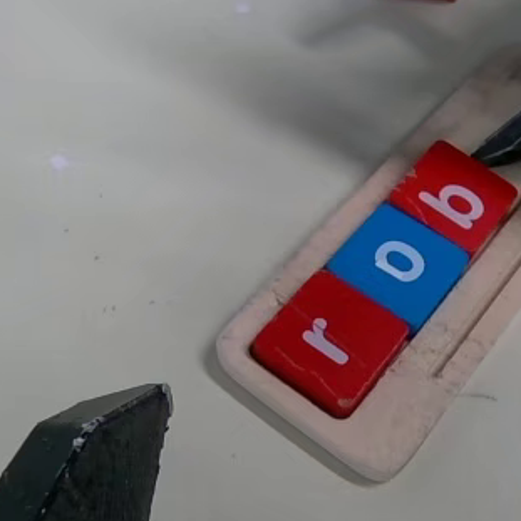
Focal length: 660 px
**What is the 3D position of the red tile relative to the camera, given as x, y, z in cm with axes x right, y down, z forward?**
(-0.1, -0.5, 17.5)

